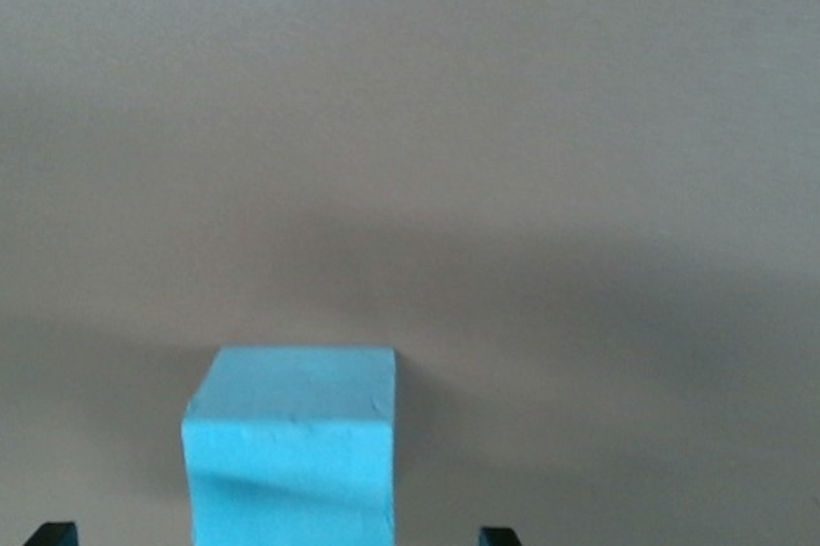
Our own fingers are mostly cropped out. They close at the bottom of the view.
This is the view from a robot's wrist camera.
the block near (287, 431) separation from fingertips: 29 mm
